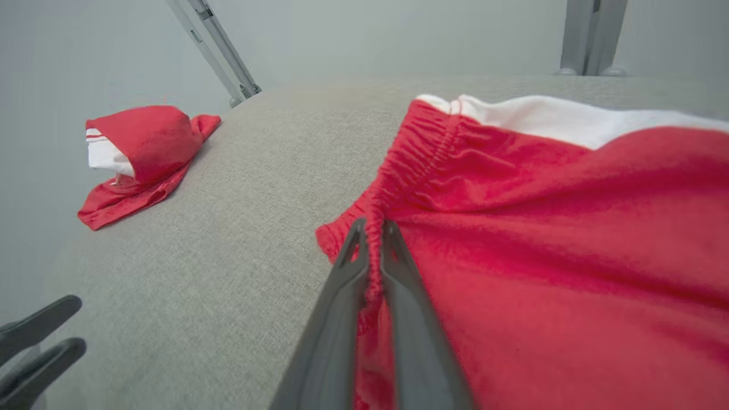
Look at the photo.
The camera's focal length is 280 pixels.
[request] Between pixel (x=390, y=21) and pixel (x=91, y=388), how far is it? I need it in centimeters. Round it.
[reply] 69 centimeters.
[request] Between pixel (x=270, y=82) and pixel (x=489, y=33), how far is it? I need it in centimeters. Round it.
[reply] 72 centimeters.
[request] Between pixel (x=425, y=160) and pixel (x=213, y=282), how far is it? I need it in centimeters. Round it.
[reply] 17 centimeters.
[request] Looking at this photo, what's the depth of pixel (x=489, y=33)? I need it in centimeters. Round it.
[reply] 50 centimeters.
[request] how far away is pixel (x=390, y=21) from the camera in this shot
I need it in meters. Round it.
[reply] 0.58 meters.
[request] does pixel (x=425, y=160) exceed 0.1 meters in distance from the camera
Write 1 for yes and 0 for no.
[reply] 1
